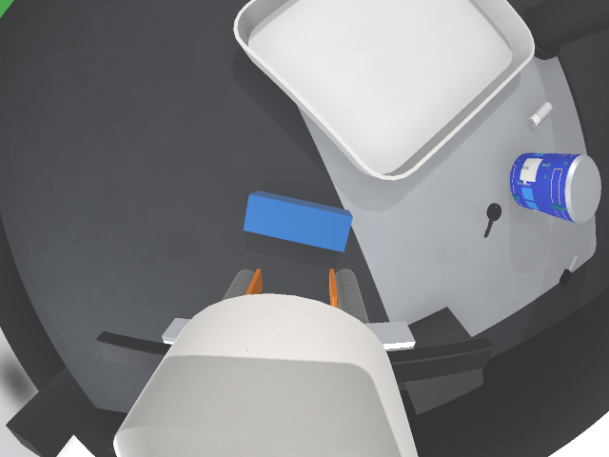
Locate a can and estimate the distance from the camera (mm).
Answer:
[557,185], 196 mm

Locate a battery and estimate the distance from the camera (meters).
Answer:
(540, 114), 0.249 meters

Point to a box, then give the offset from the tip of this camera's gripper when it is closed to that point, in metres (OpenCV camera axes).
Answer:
[442, 387], offset (0.160, 0.153, 0.114)

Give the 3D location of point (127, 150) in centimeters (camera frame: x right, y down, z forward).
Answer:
(-23.5, -10.3, 30.5)

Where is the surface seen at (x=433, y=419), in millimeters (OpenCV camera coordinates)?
(965, 1428, 1564)

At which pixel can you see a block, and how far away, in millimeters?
[298,220], 274 millimeters

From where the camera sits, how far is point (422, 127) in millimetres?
278

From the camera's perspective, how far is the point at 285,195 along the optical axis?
0.31m

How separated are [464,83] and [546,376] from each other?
265.2 cm

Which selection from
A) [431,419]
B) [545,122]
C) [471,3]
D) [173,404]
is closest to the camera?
[173,404]

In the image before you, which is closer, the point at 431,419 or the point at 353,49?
the point at 353,49

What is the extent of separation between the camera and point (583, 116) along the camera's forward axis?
250mm

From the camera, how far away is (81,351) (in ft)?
1.32

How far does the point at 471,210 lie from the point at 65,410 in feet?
6.00

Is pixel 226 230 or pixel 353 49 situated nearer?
pixel 353 49

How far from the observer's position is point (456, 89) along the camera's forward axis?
0.866 feet

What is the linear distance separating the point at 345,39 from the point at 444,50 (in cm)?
12.1

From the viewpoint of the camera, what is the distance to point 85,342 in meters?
0.40

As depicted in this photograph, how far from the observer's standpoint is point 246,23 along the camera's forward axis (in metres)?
0.24

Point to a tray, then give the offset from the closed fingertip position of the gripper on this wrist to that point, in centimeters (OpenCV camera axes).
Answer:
(386, 69), offset (9.7, -20.4, 13.2)

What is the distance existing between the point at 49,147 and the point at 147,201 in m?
0.24

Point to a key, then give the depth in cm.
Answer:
(492,216), 29.5 cm

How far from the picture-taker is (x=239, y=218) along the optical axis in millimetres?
318
